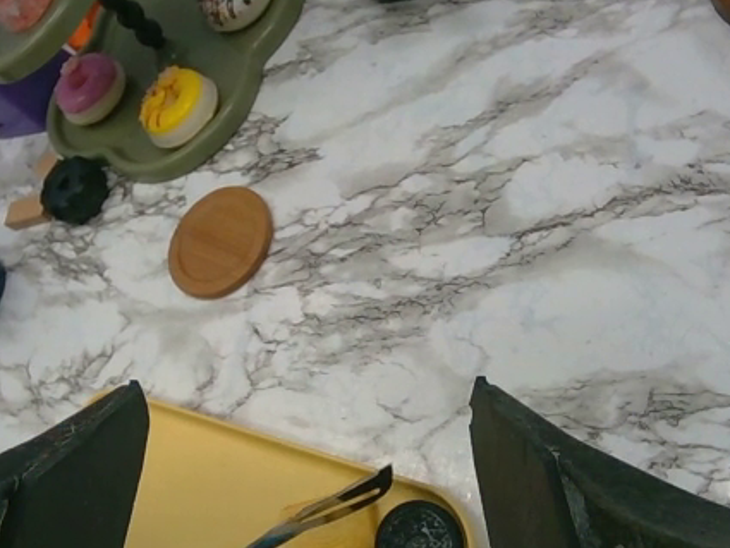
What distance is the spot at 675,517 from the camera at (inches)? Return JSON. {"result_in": 3.0}
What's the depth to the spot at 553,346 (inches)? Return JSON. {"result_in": 14.4}
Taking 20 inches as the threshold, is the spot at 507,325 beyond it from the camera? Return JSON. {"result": false}
